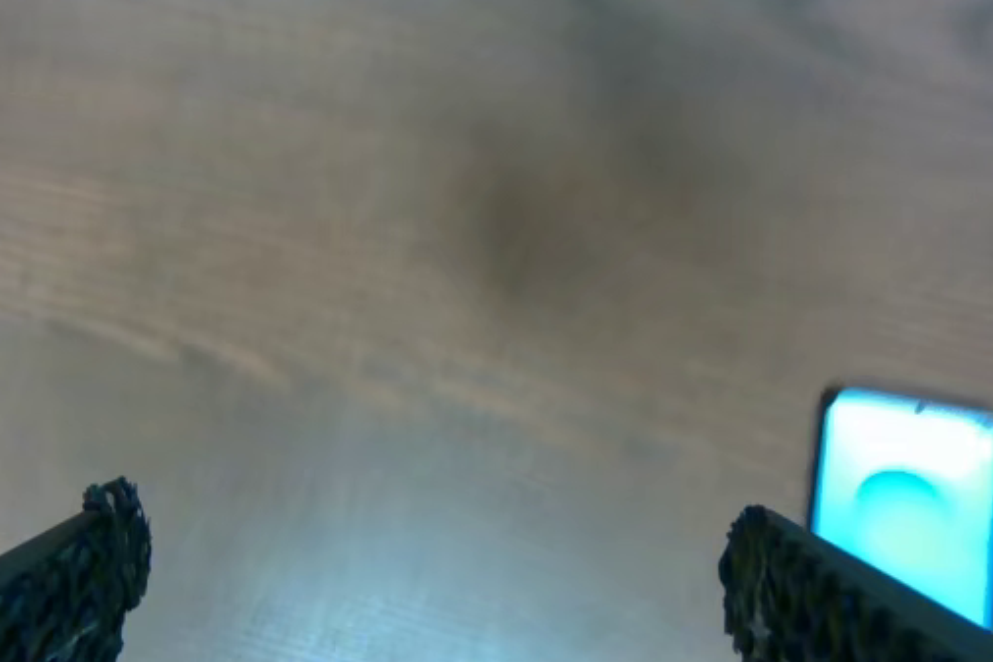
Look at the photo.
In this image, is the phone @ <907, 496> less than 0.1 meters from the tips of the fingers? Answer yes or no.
No.
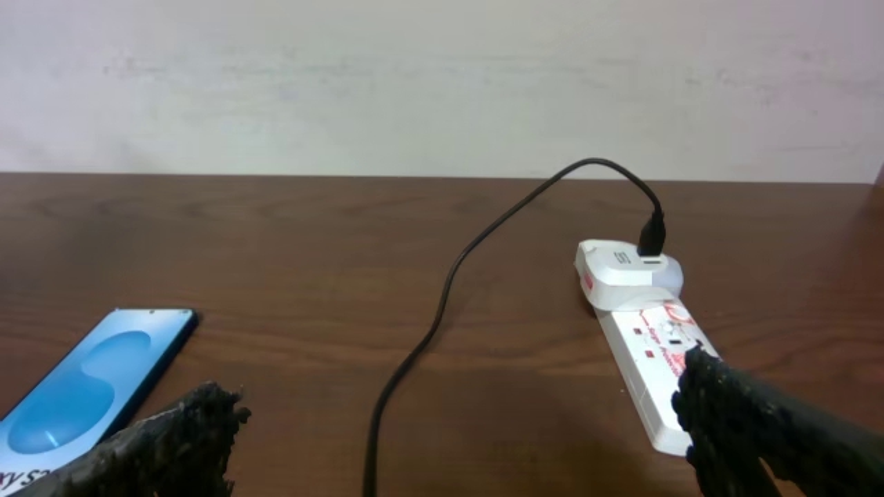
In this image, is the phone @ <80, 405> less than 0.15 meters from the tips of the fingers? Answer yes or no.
No.
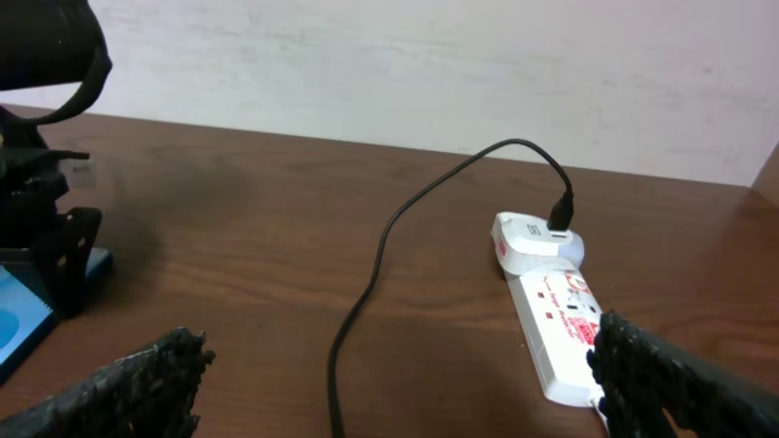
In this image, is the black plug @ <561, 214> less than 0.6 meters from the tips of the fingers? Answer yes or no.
Yes.
